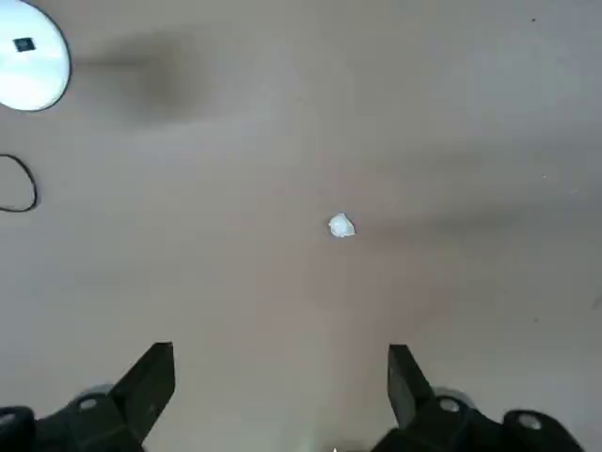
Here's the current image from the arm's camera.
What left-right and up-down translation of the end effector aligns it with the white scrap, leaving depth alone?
right 5.9 centimetres; up 1.0 centimetres
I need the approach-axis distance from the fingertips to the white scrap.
approximately 36.9 centimetres
